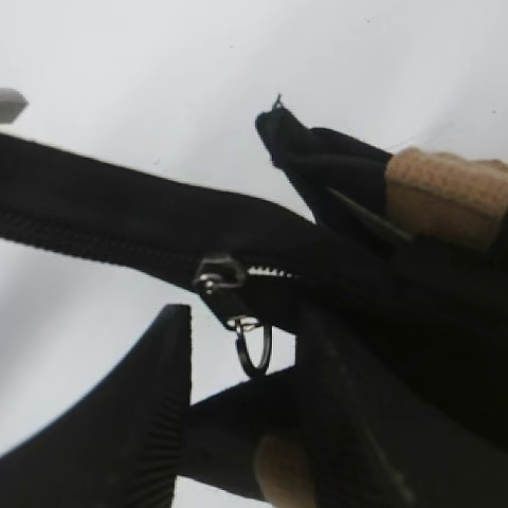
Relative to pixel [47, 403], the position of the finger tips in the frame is higher.
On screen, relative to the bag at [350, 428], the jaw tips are higher.
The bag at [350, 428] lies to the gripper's right.
